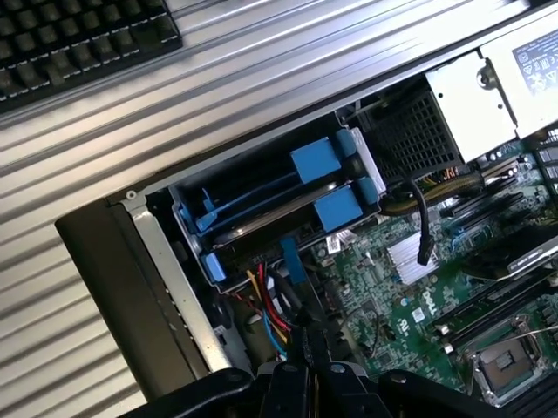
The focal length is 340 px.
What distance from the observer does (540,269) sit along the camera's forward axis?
1.212ft

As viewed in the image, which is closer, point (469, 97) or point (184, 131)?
point (469, 97)

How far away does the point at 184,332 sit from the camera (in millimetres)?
181

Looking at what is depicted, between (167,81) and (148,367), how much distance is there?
282 millimetres

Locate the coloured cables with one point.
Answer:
[272, 308]

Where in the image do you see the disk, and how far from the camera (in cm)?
(279, 203), 21.9 cm

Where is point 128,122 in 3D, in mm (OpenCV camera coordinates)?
(-151, -92, 345)

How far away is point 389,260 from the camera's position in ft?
1.170

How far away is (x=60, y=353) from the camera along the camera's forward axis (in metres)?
0.329

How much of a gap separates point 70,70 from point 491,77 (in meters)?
0.343

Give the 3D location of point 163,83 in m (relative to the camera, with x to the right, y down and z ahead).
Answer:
(-0.118, -0.134, 0.351)

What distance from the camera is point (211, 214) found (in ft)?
0.680

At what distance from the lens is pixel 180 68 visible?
0.355 meters

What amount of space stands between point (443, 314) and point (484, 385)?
0.090m

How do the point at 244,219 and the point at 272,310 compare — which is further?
the point at 244,219

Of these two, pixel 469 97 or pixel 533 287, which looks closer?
pixel 469 97

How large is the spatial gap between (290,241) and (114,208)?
0.096 m

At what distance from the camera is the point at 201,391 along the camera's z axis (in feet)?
0.300

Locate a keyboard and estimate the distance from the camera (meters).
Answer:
(79, 39), 0.305 meters

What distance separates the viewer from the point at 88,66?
1.026ft
